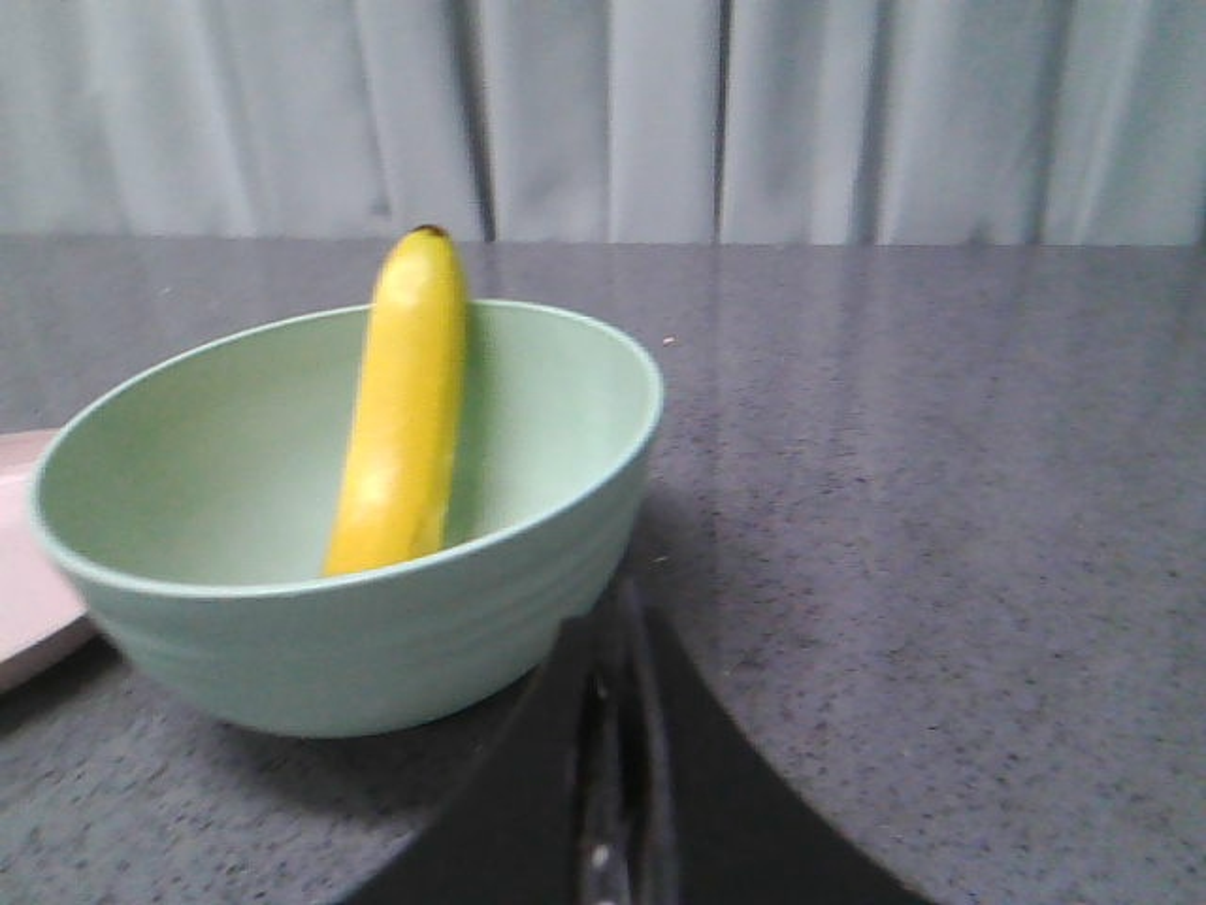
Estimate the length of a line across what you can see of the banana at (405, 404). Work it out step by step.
Real span ≈ 3.9 cm
Opposite edges: (356, 396), (458, 414)
Span in the image = √((458 - 356)² + (414 - 396)²) = 104 px
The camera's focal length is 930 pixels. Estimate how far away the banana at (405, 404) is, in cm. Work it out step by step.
Depth = focal length × real span / span in the image = 930 × 3.9 / 104 = 34.9 cm
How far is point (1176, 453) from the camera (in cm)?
43.8
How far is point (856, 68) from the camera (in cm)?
67.4
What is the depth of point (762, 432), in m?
0.48
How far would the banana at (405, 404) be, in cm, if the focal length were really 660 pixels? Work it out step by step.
Depth = focal length × real span / span in the image = 660 × 3.9 / 104 = 24.8 cm
